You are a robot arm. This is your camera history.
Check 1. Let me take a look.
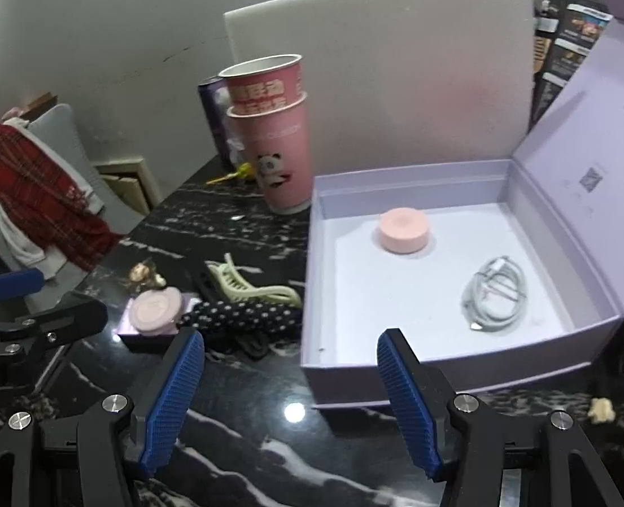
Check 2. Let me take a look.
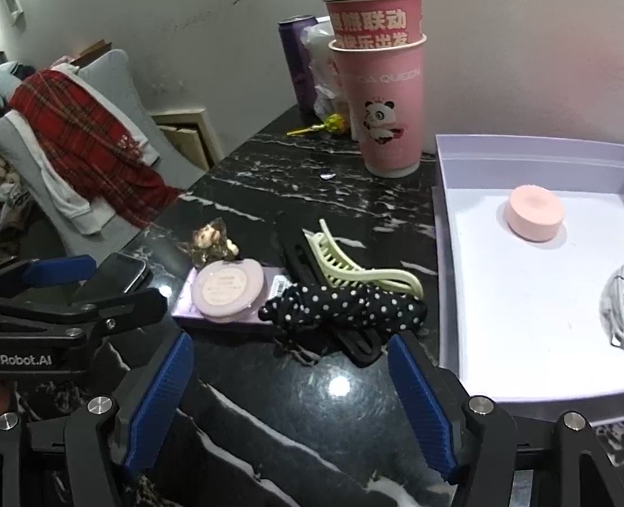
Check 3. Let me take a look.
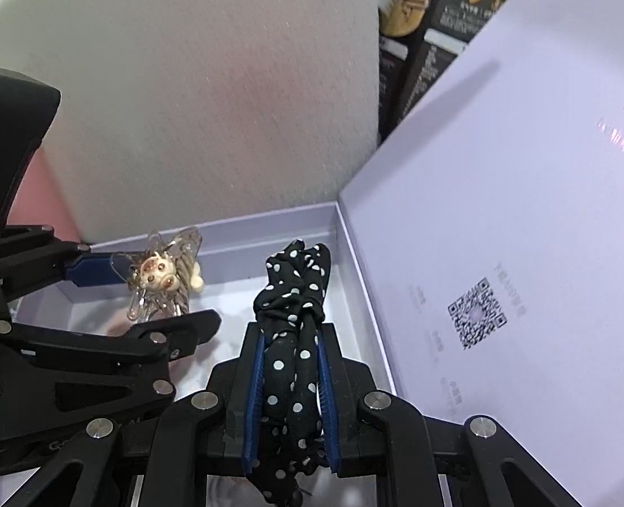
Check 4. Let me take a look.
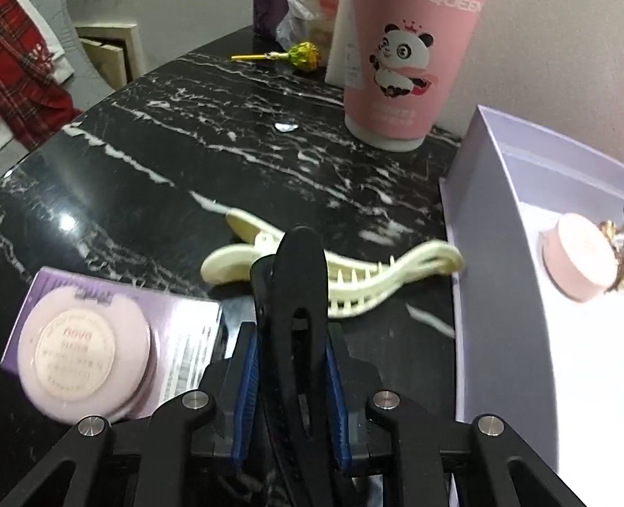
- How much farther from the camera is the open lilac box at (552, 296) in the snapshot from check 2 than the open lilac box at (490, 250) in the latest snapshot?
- 7.2 centimetres
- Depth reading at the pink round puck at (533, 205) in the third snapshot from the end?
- 23.4 centimetres
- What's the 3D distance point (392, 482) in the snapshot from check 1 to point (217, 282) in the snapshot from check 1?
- 21.9 centimetres
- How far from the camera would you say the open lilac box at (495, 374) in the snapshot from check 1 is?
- 19.8 centimetres
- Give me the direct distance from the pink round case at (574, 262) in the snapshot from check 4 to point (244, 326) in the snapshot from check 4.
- 16.5 centimetres
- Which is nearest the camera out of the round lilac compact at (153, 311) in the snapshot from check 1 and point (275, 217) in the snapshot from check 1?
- the round lilac compact at (153, 311) in the snapshot from check 1
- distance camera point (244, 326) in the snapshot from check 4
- 11.5 centimetres
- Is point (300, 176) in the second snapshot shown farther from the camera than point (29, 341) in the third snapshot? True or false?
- true
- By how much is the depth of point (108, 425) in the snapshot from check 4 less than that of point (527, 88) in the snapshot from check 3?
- 4.5 centimetres
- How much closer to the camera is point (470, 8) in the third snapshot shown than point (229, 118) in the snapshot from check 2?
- 69.7 centimetres
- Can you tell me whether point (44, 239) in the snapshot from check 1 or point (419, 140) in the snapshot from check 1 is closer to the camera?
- point (419, 140) in the snapshot from check 1
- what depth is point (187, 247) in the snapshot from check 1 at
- 40.1 centimetres
